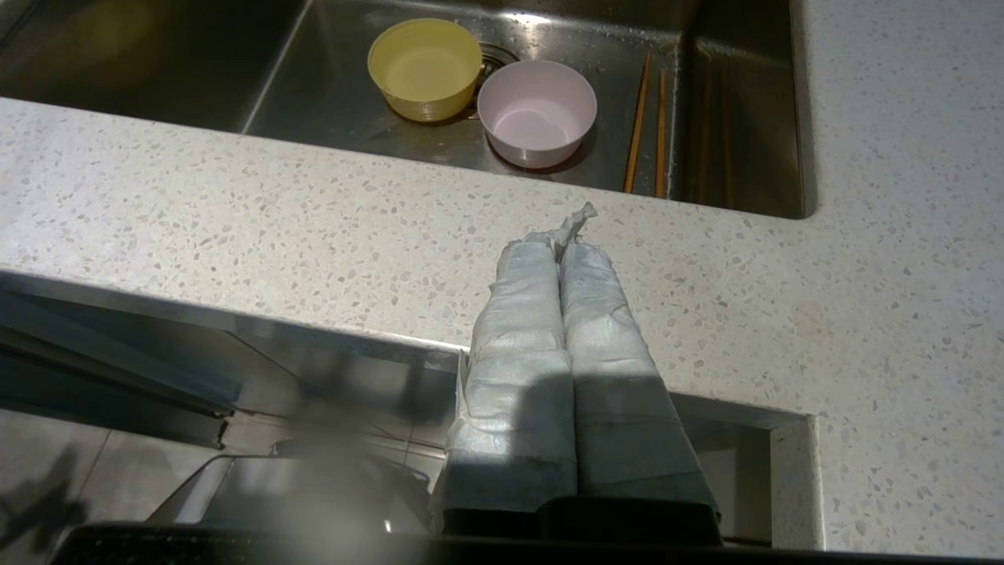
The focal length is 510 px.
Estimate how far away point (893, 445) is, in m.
0.21
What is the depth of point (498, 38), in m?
0.60
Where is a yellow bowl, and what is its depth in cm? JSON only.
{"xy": [425, 66], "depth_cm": 55.7}
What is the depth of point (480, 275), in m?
0.24
